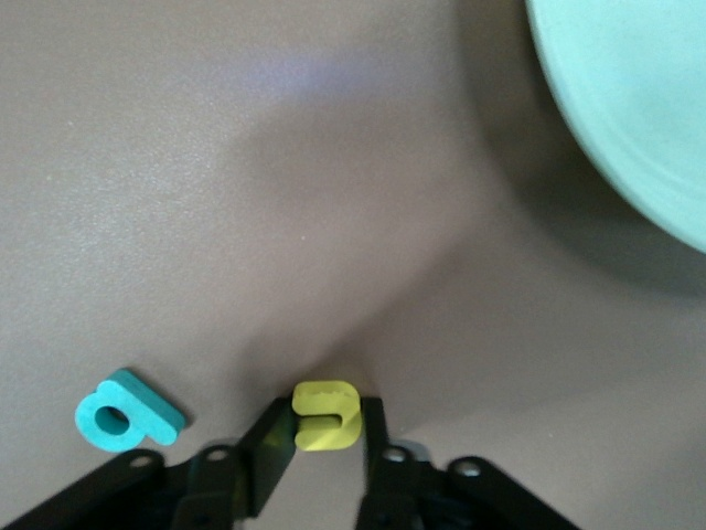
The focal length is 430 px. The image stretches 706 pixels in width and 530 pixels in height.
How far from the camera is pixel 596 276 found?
0.15 meters

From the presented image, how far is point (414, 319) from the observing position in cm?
15.0

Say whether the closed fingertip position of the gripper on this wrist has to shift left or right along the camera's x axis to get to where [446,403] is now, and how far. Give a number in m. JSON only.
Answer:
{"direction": "right", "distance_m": 0.044}

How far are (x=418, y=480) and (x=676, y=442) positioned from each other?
124 millimetres

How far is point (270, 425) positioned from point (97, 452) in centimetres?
7.6

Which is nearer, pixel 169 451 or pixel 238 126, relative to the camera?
pixel 238 126

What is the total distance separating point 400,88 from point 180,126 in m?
0.07

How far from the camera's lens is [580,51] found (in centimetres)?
12.3

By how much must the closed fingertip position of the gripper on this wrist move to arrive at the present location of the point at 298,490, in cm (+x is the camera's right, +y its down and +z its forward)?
(-1.1, 2.7, 0.1)

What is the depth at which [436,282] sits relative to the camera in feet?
0.48

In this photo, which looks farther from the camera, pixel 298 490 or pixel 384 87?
pixel 298 490

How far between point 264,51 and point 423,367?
0.382 feet

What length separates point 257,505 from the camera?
121 mm

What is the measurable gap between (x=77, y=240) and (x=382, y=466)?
119mm

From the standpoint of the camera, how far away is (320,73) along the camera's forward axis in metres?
0.13

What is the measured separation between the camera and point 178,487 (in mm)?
108

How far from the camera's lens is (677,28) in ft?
0.41

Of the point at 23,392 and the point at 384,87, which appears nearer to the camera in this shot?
the point at 384,87

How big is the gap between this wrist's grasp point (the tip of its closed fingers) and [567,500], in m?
0.10

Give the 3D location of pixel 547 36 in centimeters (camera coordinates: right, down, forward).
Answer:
(4.8, -5.8, 10.6)

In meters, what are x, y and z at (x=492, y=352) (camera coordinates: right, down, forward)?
(0.049, 0.031, 0.154)

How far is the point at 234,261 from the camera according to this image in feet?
0.47

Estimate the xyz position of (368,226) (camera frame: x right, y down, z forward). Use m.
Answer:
(0.004, -0.013, 0.141)

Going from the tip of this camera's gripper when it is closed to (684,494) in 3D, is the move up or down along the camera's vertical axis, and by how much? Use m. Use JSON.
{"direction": "down", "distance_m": 0.033}

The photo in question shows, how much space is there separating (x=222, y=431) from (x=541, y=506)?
0.11 meters
